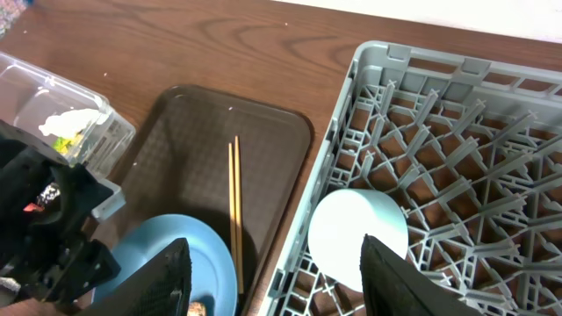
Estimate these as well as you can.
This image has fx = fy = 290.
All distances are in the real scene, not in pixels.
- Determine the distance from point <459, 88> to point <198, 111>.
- about 42.1 cm
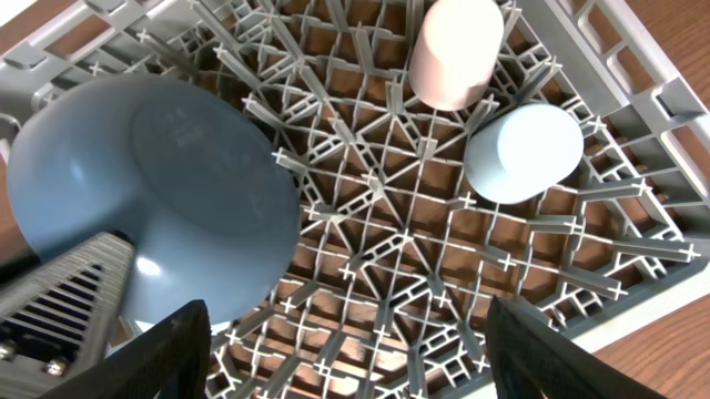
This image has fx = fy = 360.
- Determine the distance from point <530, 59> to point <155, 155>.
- about 32.9 cm
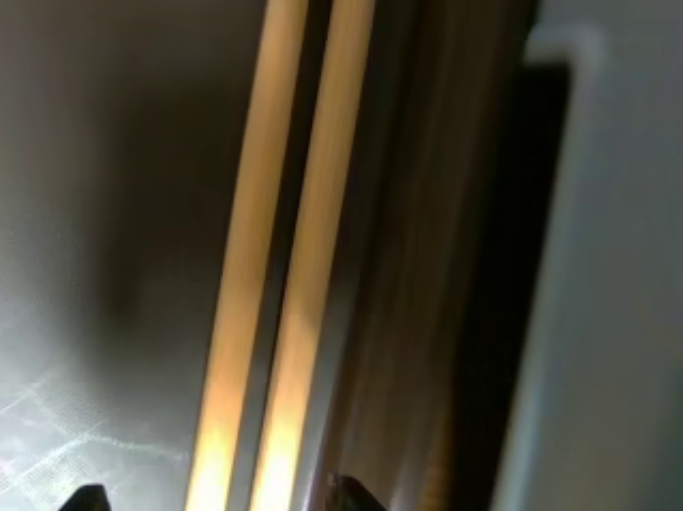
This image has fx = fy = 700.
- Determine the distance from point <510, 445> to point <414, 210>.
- about 4.7 cm
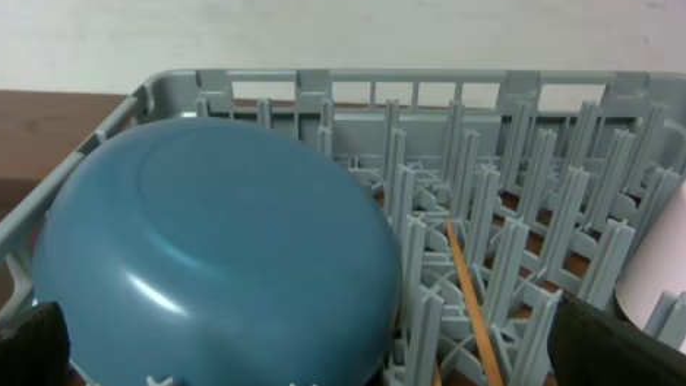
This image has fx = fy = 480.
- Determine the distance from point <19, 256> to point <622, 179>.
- about 43.7 cm
